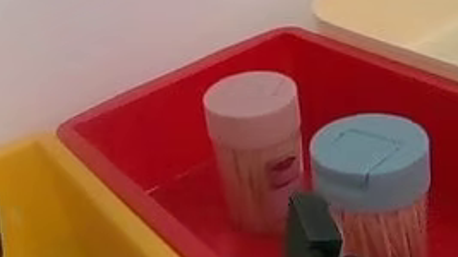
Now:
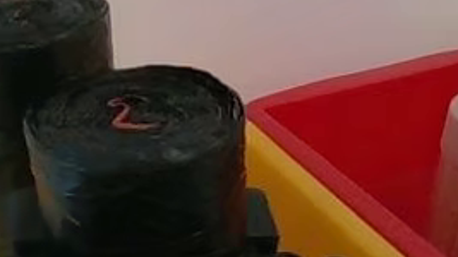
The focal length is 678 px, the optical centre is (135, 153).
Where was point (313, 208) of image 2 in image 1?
[94, 205]
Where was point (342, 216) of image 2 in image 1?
[111, 208]
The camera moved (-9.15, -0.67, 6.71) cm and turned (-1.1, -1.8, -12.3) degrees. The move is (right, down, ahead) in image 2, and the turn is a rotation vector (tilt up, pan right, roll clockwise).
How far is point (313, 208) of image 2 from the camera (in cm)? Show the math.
In image 1: (94, 205)
Lens distortion: small
With the camera's turn undone = (94, 205) rotated by (1.1, 1.8, 12.3) degrees = (107, 184)
Shift in x = 107 − 313 = -206 px
Pixels from centre = 107 − 135 = -28 px
Depth = (focal length × move right − pixels from centre × move ahead) / shift = (678 × (-9.15) − (-28) × 6.71) / (-206) = (-6203.7 − (-187.88)) / (-206) = -6015.82 / (-206) = 29.2 cm
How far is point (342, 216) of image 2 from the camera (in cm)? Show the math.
In image 1: (111, 208)
Lens distortion: small
With the camera's turn undone = (111, 208) rotated by (1.1, 1.8, 12.3) degrees = (122, 191)
Shift in x = 122 − 342 = -220 px
Pixels from centre = 122 − 135 = -13 px
Depth = (focal length × move right − pixels from centre × move ahead) / shift = (678 × (-9.15) − (-13) × 6.71) / (-220) = (-6203.7 − (-87.23)) / (-220) = -6116.47 / (-220) = 27.8 cm
